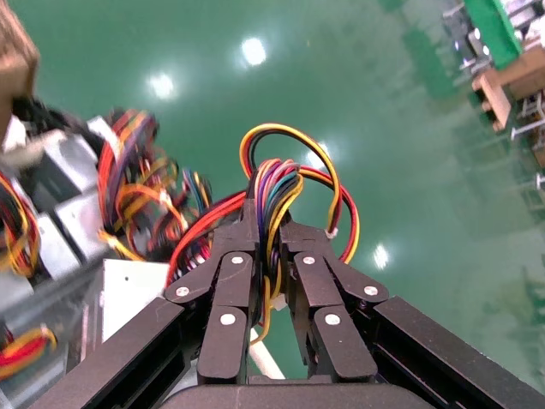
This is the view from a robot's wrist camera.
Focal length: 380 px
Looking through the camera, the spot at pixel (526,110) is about 20.7 feet away.
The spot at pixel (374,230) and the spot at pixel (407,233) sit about 1.5 feet from each other.
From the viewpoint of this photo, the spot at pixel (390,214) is 9.6 feet away.
